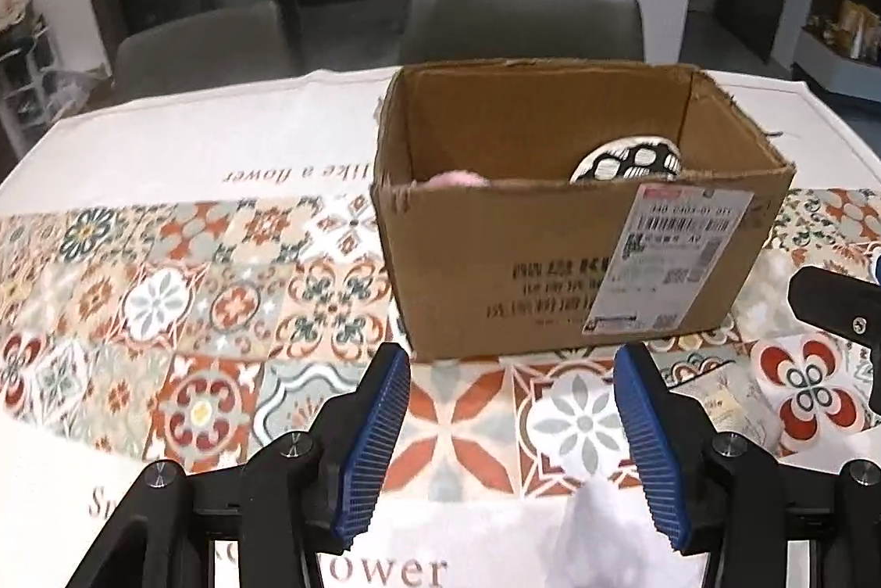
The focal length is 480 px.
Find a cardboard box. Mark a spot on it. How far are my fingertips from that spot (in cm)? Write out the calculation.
Where the fingertips would meet: pixel (510, 357), depth ≈ 13.1 cm
Cardboard box: pixel (506, 266), depth ≈ 25.7 cm
Ahead = object depth - fingertip depth = 25.7 - 13.1 = 12.6 cm
Right of the fingertips ≈ -0.2 cm
Down from the fingertips ≈ -1.6 cm
Total distance = √(ahead² + right² + down²) = √(12.6² + (-0.2)² + (-1.6)²) = 12.7 cm
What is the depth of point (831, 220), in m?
0.440
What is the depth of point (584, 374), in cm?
31.8
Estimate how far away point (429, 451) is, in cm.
27.4
